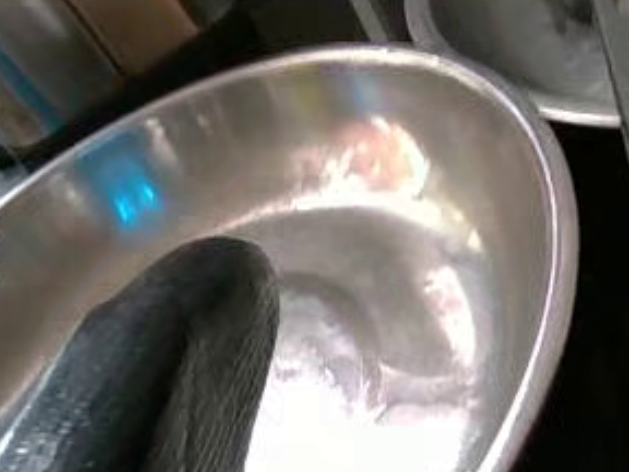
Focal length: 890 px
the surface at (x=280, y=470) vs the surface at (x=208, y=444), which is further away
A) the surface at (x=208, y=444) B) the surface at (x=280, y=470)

B

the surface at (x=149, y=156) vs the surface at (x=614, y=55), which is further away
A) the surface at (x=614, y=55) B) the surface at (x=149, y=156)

B

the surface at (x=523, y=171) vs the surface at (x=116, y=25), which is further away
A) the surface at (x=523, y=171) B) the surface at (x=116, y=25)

B

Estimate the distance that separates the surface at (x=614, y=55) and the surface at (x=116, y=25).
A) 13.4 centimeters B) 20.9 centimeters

B

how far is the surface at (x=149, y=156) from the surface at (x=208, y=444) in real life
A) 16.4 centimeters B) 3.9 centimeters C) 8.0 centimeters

A

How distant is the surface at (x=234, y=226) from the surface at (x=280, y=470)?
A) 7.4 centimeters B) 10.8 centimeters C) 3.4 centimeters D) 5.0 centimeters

A

